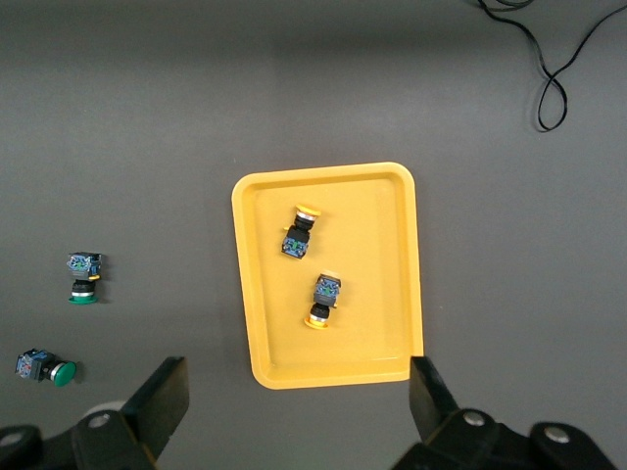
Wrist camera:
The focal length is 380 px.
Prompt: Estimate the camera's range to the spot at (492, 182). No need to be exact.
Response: 57 cm

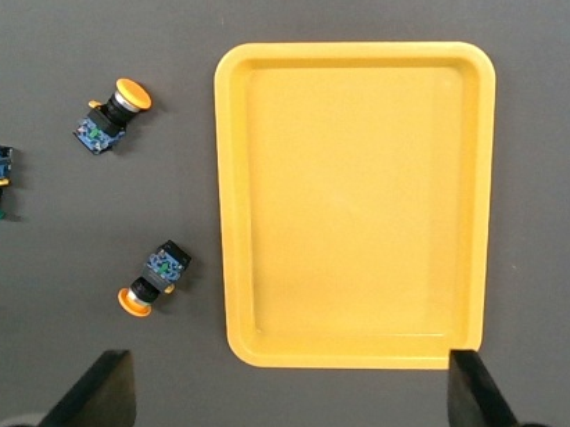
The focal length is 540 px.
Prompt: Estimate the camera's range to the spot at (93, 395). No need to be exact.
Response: 13 cm

